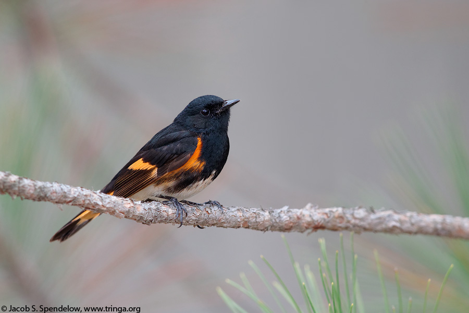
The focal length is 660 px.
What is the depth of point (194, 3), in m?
0.341
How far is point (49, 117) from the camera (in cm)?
30.2
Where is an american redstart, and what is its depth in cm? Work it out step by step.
Pixel: (172, 161)
Opposite edges: (52, 241), (238, 101)
Size in the image = sqrt((238 - 52)**2 + (241 - 101)**2) = 233 px
Actual size ~ 11.6 cm
Depth = focal length * actual size / size in the image = 660 * 11.6 / 233 = 32.9 cm
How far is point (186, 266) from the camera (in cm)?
31.6
